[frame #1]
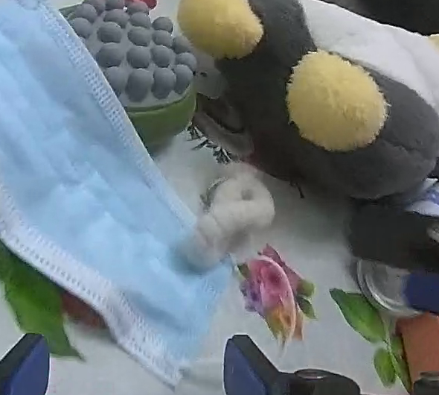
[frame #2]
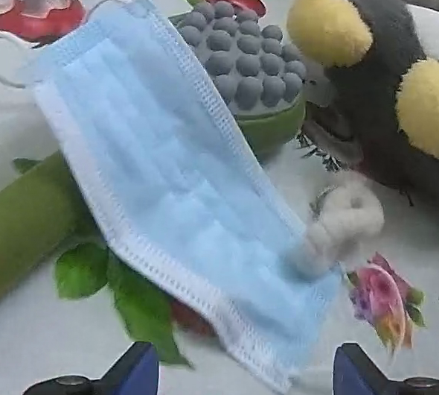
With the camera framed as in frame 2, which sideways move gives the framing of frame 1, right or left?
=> Right.
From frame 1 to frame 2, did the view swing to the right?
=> No.
